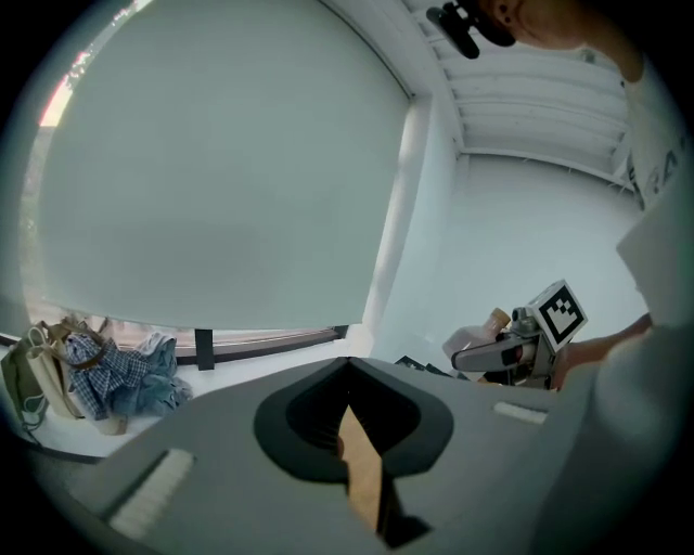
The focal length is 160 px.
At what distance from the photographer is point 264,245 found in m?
0.595

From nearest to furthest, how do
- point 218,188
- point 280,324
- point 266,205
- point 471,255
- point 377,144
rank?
1. point 218,188
2. point 266,205
3. point 280,324
4. point 377,144
5. point 471,255

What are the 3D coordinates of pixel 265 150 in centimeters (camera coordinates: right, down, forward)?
(-31.3, -47.5, 48.6)

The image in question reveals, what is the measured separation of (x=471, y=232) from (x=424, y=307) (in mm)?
1003

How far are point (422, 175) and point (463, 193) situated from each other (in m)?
1.113

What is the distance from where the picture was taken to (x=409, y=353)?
1.858 metres

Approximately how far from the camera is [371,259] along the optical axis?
40.83 inches

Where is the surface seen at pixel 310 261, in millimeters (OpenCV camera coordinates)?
(-177, -66, 753)

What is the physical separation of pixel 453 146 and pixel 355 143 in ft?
5.239

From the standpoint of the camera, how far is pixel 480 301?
144.7 cm

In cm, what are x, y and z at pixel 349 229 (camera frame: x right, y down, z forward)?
(0.7, -25.3, 86.3)

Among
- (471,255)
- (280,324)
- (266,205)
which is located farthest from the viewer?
(471,255)

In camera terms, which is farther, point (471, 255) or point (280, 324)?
point (471, 255)

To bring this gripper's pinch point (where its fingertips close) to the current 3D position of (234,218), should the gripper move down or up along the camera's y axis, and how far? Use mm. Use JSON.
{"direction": "up", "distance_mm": 259}

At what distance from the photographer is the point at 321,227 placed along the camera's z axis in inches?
29.33

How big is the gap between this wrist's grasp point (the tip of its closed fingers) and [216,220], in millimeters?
631

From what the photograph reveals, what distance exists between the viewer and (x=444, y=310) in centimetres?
168.2

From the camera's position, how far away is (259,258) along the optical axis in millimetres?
596

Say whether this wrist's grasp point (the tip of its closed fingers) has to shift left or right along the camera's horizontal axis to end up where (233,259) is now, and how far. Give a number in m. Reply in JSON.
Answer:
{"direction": "left", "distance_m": 0.434}

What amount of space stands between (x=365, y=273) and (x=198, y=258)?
2.825 ft

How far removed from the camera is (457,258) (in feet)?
5.359

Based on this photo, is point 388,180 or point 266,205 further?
point 388,180

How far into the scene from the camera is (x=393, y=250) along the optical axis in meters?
1.034

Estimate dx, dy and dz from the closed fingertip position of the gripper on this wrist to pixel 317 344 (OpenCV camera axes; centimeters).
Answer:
(-23.0, 43.5, 99.4)

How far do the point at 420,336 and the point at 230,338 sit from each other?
6.181ft

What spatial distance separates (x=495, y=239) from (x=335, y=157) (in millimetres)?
1785
